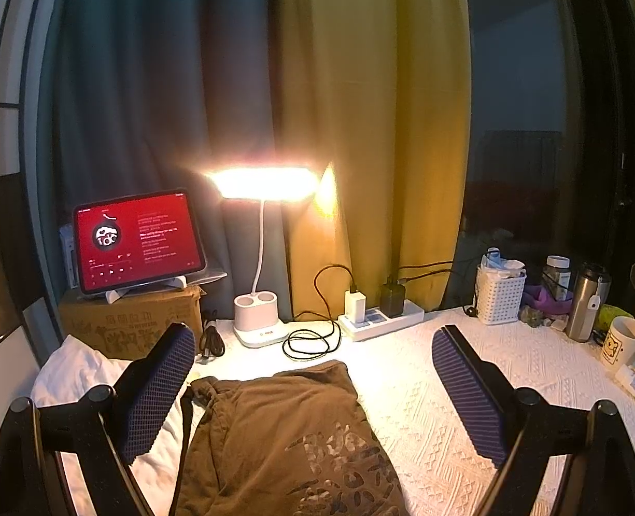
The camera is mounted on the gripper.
How far is the surface at [556, 315] from me, looking through this camera? Answer in a sentence. -> The depth is 60.2 centimeters.
What's the depth of the surface at [172, 55] in this frame? Answer in a sentence. -> The camera is 43.7 centimeters from the surface at [172, 55].
How far off is the surface at [556, 315] from the surface at [423, 128]? Tell me briefly. -> About 54.4 centimeters, straight-line.
